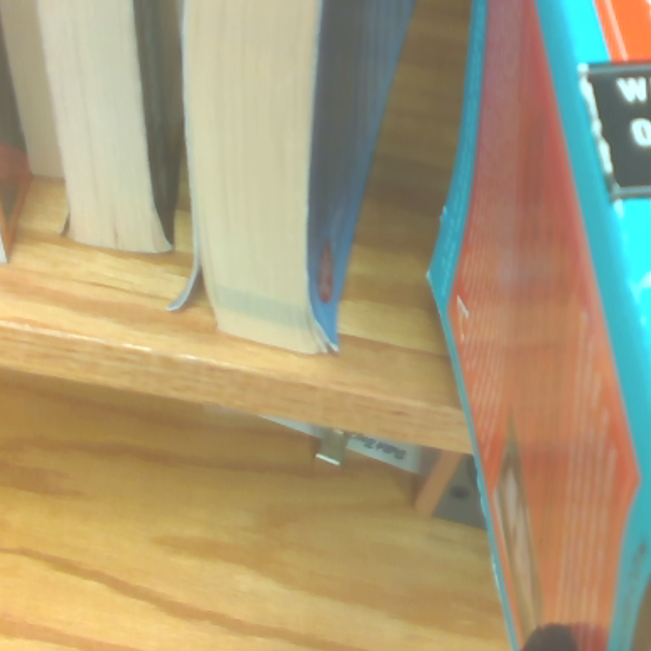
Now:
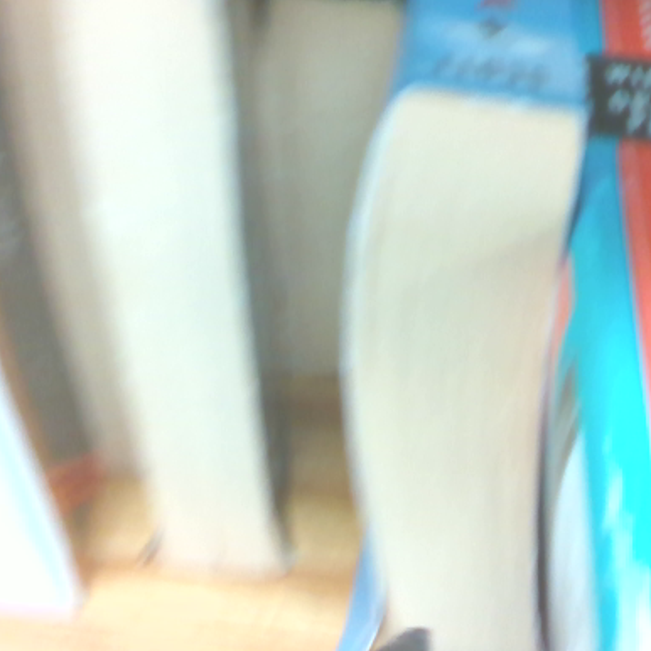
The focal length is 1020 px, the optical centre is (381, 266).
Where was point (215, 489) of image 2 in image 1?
[110, 172]
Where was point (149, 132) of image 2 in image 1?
out of view
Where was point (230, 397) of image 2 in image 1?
[120, 92]
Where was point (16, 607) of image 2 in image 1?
out of view
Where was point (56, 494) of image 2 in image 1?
out of view
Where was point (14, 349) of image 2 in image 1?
out of view
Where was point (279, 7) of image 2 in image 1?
out of view
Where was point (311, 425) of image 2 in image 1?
hidden
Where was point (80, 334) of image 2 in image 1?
[14, 47]
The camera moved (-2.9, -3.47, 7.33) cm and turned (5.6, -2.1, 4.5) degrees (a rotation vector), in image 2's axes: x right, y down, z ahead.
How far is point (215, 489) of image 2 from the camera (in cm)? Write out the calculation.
In image 1: (110, 172)
Lens distortion: small
Without the rotation = (110, 172) rotated by (-5.6, 2.1, -4.5) degrees = (148, 292)
Shift in y = 292 - 489 = -197 px
Pixels from centre = 292 - 266 = 26 px
Depth = (focal length * move down - pixels from centre * move ahead) / shift = (1020 * (-3.47) - 26 * 7.33) / (-197) = (-3539.4 - 190.58) / (-197) = -3729.98 / (-197) = 18.9 cm
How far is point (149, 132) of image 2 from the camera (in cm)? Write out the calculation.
In image 1: out of view, so can't triangulate
Depth by eye: about 13.7 cm
